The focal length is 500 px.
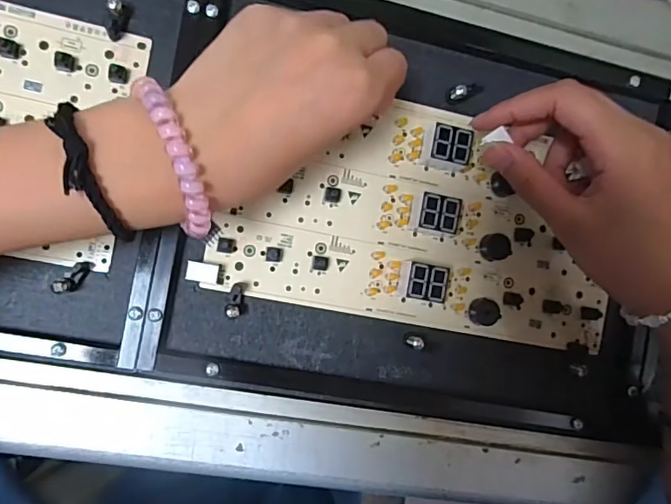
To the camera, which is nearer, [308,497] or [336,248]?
[336,248]

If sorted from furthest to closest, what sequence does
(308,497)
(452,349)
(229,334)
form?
(308,497) > (452,349) > (229,334)

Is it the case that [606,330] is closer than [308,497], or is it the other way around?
[606,330]

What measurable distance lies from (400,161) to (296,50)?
120 mm

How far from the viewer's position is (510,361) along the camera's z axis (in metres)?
0.32

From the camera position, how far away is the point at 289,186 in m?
0.29

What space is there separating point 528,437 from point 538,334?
64 millimetres

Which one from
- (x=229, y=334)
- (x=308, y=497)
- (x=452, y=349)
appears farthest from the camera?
(x=308, y=497)

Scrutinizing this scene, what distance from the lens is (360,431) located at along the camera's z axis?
0.29 metres

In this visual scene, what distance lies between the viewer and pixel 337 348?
29.5cm

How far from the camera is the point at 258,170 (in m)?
0.21

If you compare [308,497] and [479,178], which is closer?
[479,178]

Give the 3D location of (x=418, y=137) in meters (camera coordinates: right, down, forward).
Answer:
(0.050, -0.069, 0.308)

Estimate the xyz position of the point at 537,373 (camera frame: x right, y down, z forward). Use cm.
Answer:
(12.9, 7.8, 32.3)

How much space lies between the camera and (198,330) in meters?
0.28

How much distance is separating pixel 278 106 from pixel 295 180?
9.2 cm

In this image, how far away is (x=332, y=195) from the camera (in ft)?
0.97

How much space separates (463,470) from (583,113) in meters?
0.21

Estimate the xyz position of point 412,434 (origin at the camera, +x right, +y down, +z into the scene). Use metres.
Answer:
(0.045, 0.109, 0.295)

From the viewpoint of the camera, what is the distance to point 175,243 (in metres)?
0.27

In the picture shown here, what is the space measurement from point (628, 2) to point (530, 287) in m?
0.19

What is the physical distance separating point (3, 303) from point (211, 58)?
17.2 cm

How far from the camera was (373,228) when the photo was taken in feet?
0.99
